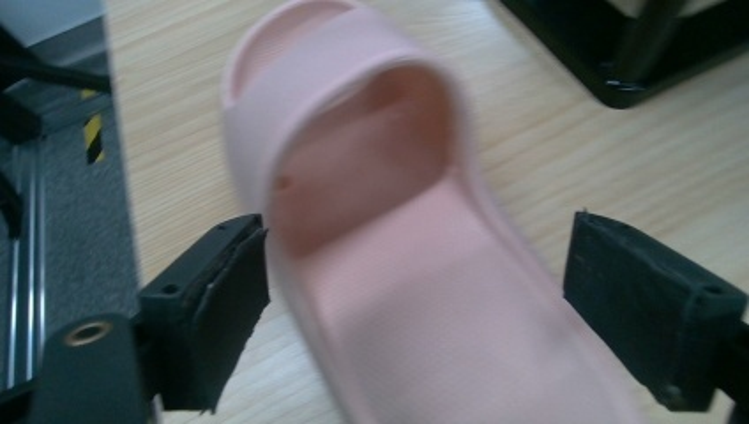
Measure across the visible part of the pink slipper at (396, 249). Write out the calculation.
Physical span: about 10.1 cm
Edge pixels: (291, 309), (490, 197)
Span in the image = sqrt((490 - 291)^2 + (309 - 197)^2) = 228 px
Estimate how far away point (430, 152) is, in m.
0.185
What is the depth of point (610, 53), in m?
0.187
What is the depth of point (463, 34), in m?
0.226
